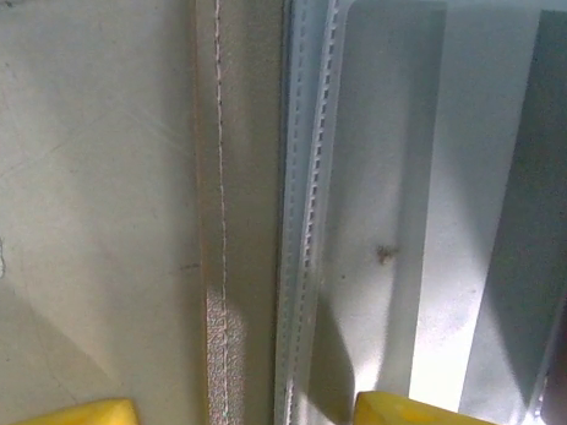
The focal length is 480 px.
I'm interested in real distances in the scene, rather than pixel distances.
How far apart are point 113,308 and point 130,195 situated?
0.066 feet

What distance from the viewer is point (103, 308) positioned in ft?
0.262

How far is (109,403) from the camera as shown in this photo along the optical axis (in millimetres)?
80

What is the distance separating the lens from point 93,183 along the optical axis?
0.245 feet

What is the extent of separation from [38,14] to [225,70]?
0.092 feet

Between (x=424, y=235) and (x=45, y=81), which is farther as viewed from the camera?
(x=424, y=235)

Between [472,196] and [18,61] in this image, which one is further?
[472,196]

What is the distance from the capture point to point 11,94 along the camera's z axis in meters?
0.068

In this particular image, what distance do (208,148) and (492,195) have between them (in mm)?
54

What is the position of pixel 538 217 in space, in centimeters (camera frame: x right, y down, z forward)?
(5.0, 0.1, 10.1)

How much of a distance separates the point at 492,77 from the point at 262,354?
0.062m

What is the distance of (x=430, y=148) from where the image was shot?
85mm

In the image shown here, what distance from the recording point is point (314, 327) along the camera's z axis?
8.7 cm

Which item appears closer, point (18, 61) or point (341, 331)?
point (18, 61)

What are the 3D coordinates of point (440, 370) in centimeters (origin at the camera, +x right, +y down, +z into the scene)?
(3.3, 3.3, 10.3)

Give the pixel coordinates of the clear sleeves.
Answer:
(425,188)

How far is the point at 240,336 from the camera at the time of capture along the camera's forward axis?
0.084 meters

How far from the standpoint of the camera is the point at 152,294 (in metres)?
0.082
